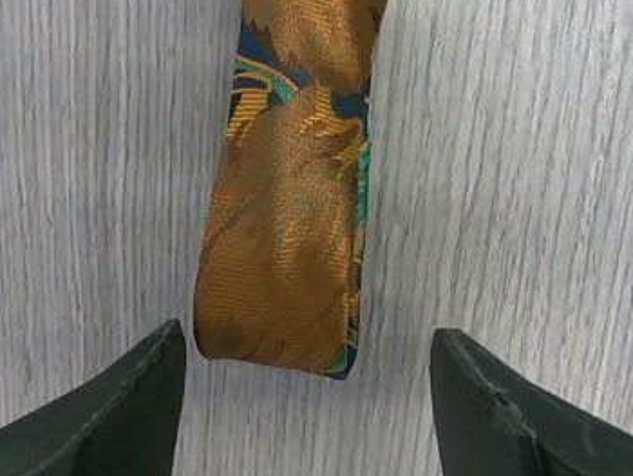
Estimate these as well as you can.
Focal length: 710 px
<question>What's the depth to the spot at pixel (572, 205)?
Options: 16 cm | 27 cm</question>
<answer>16 cm</answer>
<question>Order the spot at pixel (496, 33) and the spot at pixel (9, 437) by distance to the camera: which is closest?
Options: the spot at pixel (496, 33) | the spot at pixel (9, 437)</question>
<answer>the spot at pixel (9, 437)</answer>
<question>Please tell me the depth of the spot at pixel (56, 308) as seen from the camera.
Options: 10 cm | 30 cm | 6 cm | 18 cm</question>
<answer>18 cm</answer>
<question>which one is more distant the spot at pixel (418, 82) or the spot at pixel (169, 375)
Options: the spot at pixel (418, 82) | the spot at pixel (169, 375)</question>
<answer>the spot at pixel (418, 82)</answer>
